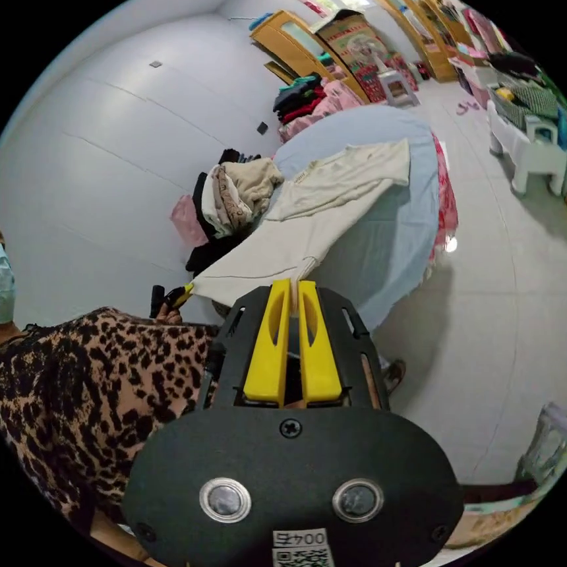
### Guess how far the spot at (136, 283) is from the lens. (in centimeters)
Its depth is about 97.4 cm.

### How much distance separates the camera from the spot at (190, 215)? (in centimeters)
Maybe 83.1 cm.

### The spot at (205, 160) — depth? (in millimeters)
The spot at (205, 160) sits about 1197 mm away.

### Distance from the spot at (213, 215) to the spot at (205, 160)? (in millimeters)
817 mm

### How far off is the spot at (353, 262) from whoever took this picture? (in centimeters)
Maybe 46.4 cm.

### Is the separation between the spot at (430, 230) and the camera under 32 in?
yes

